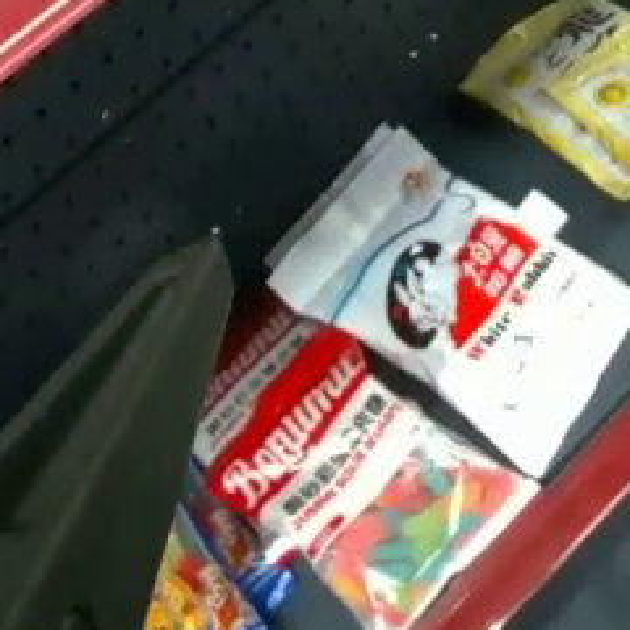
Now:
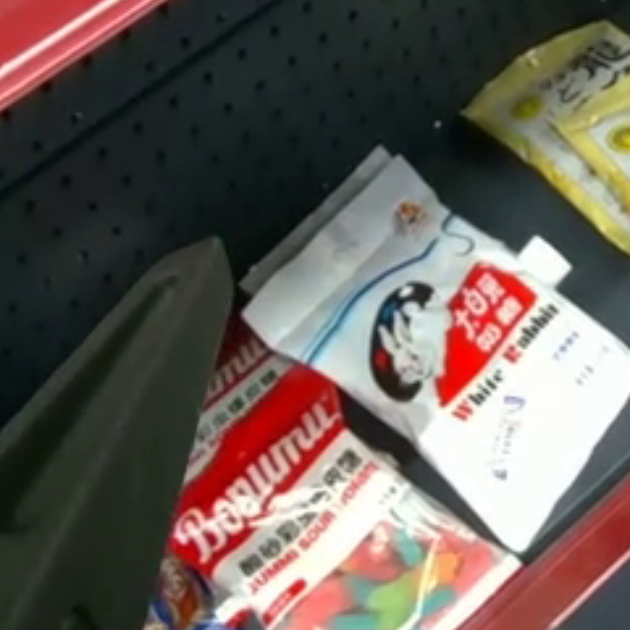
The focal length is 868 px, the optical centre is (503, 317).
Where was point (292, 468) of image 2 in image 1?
[324, 415]
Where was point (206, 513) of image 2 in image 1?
[248, 462]
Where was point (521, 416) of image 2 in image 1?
[529, 352]
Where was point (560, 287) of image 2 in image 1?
[558, 234]
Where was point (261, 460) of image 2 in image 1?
[295, 411]
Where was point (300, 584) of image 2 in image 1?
[339, 518]
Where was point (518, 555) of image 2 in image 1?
[537, 479]
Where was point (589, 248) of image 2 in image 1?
[584, 197]
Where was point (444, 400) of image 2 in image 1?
[458, 343]
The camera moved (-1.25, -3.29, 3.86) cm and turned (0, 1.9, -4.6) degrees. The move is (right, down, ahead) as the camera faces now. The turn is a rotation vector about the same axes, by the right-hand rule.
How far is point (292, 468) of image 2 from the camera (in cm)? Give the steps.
In image 1: (324, 415)
Lens distortion: small
Corrected for the turn = (324, 415) rotated by (0, -1.9, 4.6) degrees = (286, 400)
Shift in y = 400 - 468 = -68 px
Pixels from centre = 400 - 317 = 83 px
Depth = (focal length * move down - pixels from centre * move ahead) / shift = (868 * (-3.29) - 83 * 3.86) / (-68) = (-2855.72 - 320.38) / (-68) = -3176.1 / (-68) = 46.7 cm
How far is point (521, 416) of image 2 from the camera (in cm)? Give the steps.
In image 1: (529, 352)
Lens distortion: small
Corrected for the turn = (529, 352) rotated by (0, -1.9, 4.6) degrees = (497, 353)
Shift in y = 353 - 416 = -63 px
Pixels from centre = 353 - 317 = 36 px
Depth = (focal length * move down - pixels from centre * move ahead) / shift = (868 * (-3.29) - 36 * 3.86) / (-63) = (-2855.72 - 138.96) / (-63) = -2994.68 / (-63) = 47.5 cm
